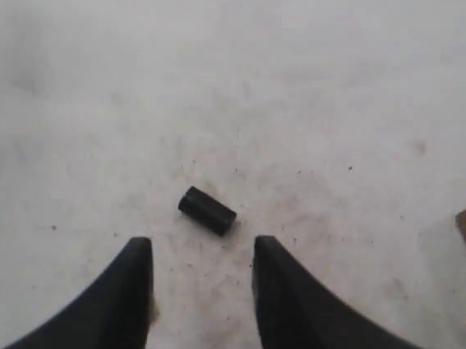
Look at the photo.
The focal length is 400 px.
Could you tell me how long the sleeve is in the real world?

Roughly 3.8 cm at its longest.

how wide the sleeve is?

The sleeve: about 1.9 cm.

